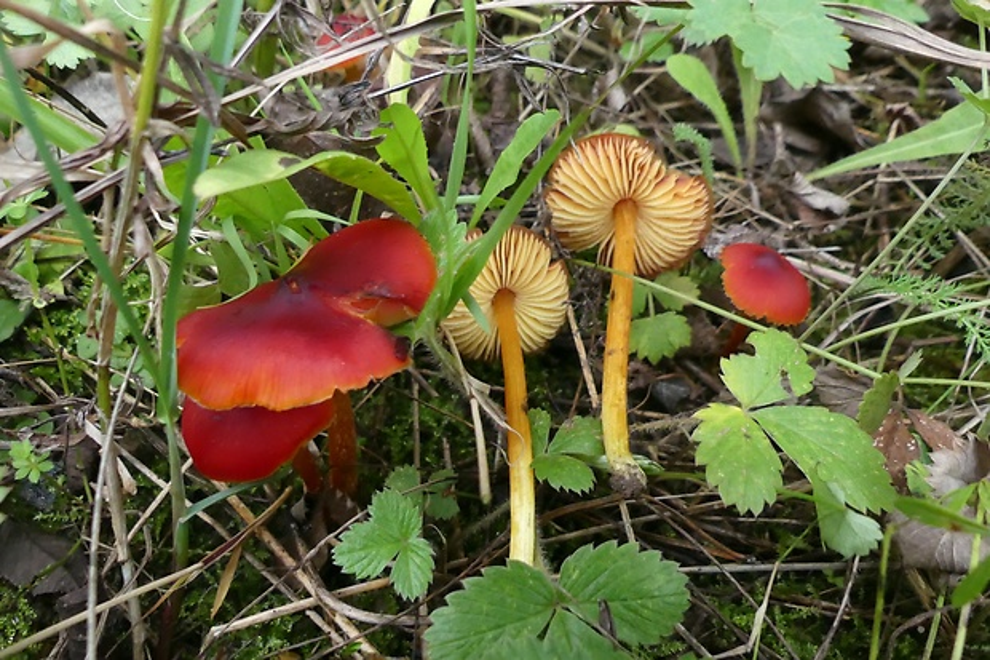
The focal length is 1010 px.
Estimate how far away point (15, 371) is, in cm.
22.8
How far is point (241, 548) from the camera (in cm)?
21.0
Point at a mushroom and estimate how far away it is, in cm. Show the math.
Pixel: (629, 245)
Endpoints: (626, 136), (626, 494)
Span in the image = 494 - 136 = 358 px
Real span ≈ 8.4 cm
Depth = focal length × real span / span in the image = 1010 × 8.4 / 358 = 23.7 cm
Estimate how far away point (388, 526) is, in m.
0.191
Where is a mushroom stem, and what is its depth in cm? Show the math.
Pixel: (618, 353)
Endpoints: (618, 491), (625, 200)
Span in the image = √((625 - 618)² + (491 - 200)²) = 291 px
Real span ≈ 6.5 cm
Depth = focal length × real span / span in the image = 1010 × 6.5 / 291 = 22.6 cm
